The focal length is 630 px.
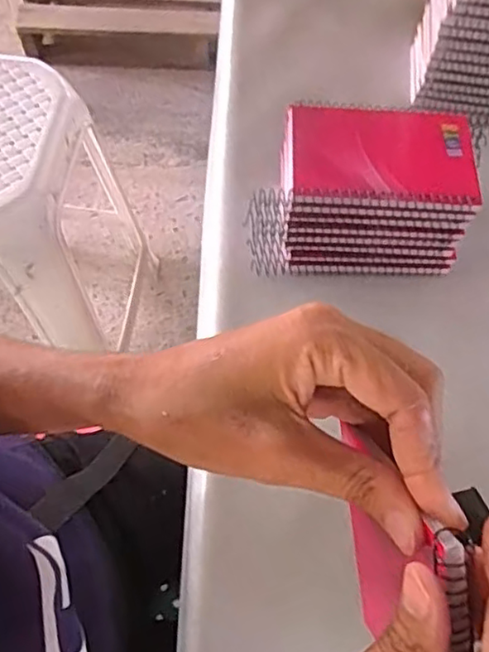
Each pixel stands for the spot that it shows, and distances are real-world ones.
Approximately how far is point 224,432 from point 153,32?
5.256ft

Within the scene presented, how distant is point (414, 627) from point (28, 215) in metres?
0.746

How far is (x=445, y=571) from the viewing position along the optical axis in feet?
0.654

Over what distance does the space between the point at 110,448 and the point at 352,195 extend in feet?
1.029

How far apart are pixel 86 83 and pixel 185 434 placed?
154.0 cm

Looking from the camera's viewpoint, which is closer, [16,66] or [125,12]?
[16,66]

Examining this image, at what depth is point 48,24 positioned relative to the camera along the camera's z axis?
5.118 ft

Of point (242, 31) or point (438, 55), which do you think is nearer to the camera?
point (438, 55)

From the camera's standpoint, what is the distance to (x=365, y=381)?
21.1 centimetres

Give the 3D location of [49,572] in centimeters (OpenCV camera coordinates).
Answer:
(-9.1, 11.5, 29.7)

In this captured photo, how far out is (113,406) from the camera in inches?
9.62

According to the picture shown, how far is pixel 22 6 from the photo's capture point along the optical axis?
153.4 cm

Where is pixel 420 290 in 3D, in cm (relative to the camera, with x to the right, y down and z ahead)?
(13.9, -2.8, 48.8)

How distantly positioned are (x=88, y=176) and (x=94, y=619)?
4.074ft

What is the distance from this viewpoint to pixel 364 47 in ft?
2.003

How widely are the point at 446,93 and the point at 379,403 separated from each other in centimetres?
44.3

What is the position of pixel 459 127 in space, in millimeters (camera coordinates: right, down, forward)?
(156, -144, 447)

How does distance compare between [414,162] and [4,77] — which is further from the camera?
[4,77]

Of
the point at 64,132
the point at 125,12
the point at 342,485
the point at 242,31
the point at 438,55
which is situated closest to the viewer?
the point at 342,485

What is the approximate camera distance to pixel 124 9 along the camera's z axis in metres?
1.610

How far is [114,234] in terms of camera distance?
53.89 inches

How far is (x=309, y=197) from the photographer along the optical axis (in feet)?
1.381

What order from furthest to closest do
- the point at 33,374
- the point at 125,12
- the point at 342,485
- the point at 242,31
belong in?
1. the point at 125,12
2. the point at 242,31
3. the point at 33,374
4. the point at 342,485
